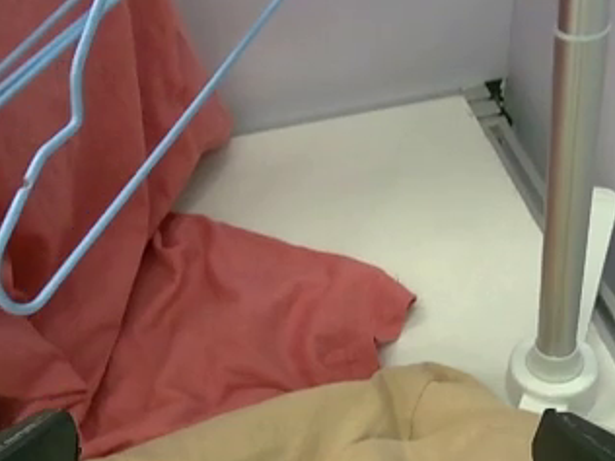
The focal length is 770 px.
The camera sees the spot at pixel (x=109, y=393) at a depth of 522 mm.
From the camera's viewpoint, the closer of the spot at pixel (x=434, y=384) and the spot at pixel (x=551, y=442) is the spot at pixel (x=551, y=442).
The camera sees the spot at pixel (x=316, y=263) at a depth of 600 mm.
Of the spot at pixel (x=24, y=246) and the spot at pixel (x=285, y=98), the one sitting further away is the spot at pixel (x=285, y=98).
